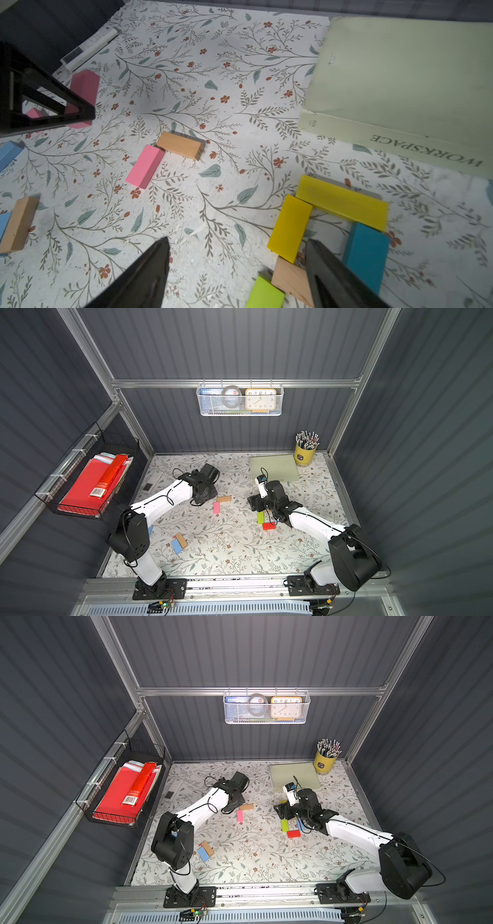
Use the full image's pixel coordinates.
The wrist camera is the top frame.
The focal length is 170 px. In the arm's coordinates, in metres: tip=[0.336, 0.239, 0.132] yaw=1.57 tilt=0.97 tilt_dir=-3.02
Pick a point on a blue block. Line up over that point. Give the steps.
Blue block: at (366, 250)
Where the gripper would land: (258, 251)
Error right in the image ≈ 0.107 m
Error up in the image ≈ 0.000 m
Image right, in the arm's axes = (cos(yaw), sin(yaw)) = (cos(1.57), sin(1.57)) = (0.001, 1.000)
Image up, in the arm's axes = (-sin(yaw), cos(yaw)) = (-1.000, 0.001)
Move = error right × image right + error up × image up = 0.107 × (0.001, 1.000) + 0.000 × (-1.000, 0.001) = (0.000, 0.107) m
Goal = tip + move = (0.336, 0.239) + (0.000, 0.107) = (0.336, 0.346) m
Length of the move = √(0.000² + 0.107²) = 0.107 m
Lined up to begin with (within 0.02 m)? 0.107 ≥ 0.02, so no
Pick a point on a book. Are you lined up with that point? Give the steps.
Book: at (400, 80)
Where the gripper would land: (258, 251)
Error right in the image ≈ 0.183 m
Error up in the image ≈ 0.168 m
Image right, in the arm's axes = (cos(yaw), sin(yaw)) = (cos(1.57), sin(1.57)) = (0.001, 1.000)
Image up, in the arm's axes = (-sin(yaw), cos(yaw)) = (-1.000, 0.001)
Move = error right × image right + error up × image up = 0.183 × (0.001, 1.000) + 0.168 × (-1.000, 0.001) = (-0.168, 0.183) m
Goal = tip + move = (0.336, 0.239) + (-0.168, 0.183) = (0.168, 0.422) m
Length of the move = √((-0.168)² + 0.183²) = 0.248 m
Lined up (within 0.02 m)? 0.248 ≥ 0.02, so no
